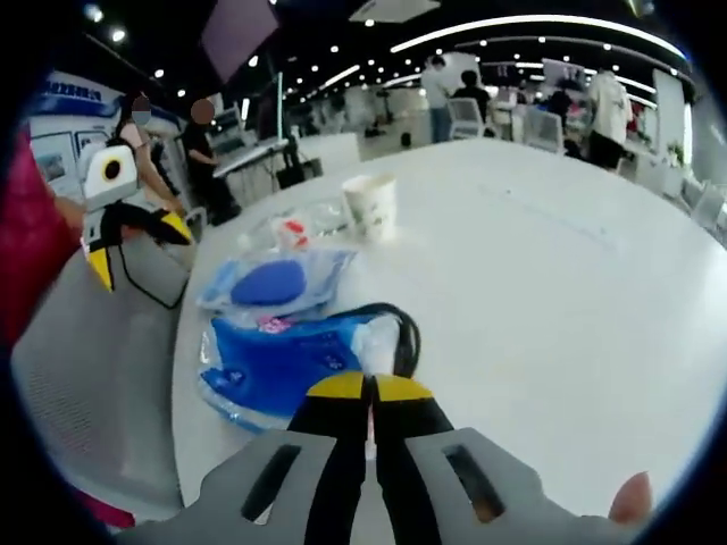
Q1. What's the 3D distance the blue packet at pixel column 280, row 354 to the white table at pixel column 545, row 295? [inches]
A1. They're about 9.4 inches apart.

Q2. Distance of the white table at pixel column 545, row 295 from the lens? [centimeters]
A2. Estimated at 19.0 centimeters.

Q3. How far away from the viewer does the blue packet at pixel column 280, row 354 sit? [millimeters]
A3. 142 millimeters from the camera.

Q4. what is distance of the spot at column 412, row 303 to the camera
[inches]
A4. Approximately 8.8 inches.

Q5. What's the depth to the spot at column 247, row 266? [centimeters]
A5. Its depth is about 32.1 centimeters.

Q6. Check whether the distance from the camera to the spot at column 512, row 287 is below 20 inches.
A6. yes

